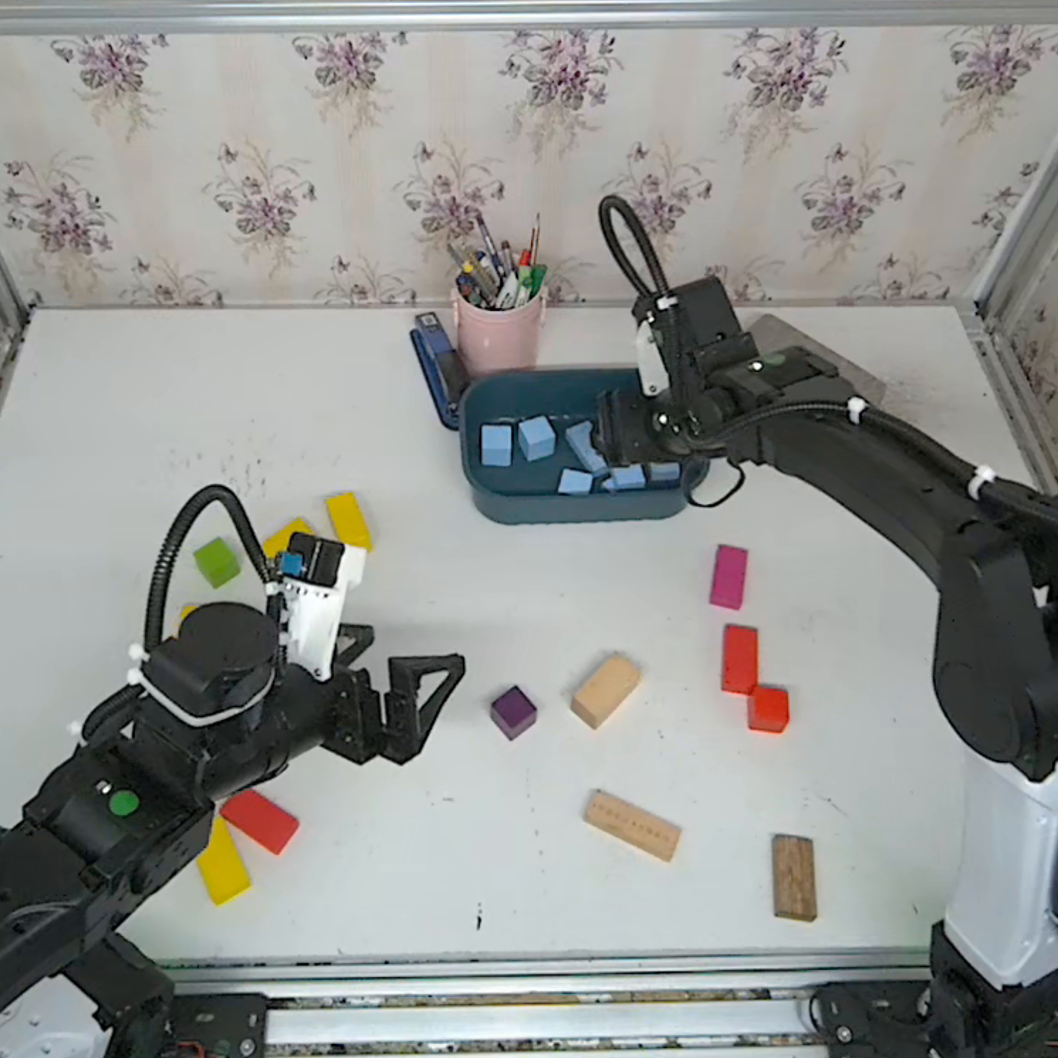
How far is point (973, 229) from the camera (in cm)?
120.5
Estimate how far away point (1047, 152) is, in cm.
111.6
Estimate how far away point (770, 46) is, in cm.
103.6
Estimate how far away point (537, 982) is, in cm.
78.4
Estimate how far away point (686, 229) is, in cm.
119.8
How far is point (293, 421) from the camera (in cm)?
111.7
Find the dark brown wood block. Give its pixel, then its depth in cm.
(793, 857), 82.6 cm
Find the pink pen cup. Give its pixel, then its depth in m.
(487, 341), 1.132 m
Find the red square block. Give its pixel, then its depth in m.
(769, 707), 0.902 m
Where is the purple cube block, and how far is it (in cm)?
(511, 710), 89.0 cm
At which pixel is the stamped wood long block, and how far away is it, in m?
(609, 814), 0.844 m
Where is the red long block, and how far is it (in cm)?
(739, 641), 95.9 cm
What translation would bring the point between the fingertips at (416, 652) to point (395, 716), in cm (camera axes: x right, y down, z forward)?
-0.8, 1.8, -9.9
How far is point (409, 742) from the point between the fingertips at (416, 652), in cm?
10.3
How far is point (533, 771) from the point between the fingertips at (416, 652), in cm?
19.3
